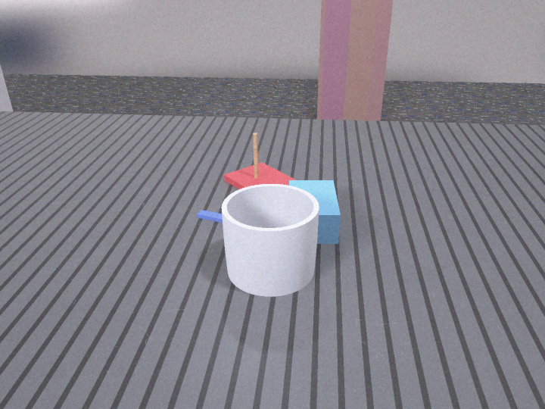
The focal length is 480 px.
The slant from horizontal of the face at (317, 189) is 0 degrees.
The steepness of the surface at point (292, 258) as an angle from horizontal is 89 degrees.
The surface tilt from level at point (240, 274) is 87 degrees.
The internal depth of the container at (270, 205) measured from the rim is 6.7 centimetres.
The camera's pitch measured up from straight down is 61 degrees.
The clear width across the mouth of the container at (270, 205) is 7.8 centimetres.
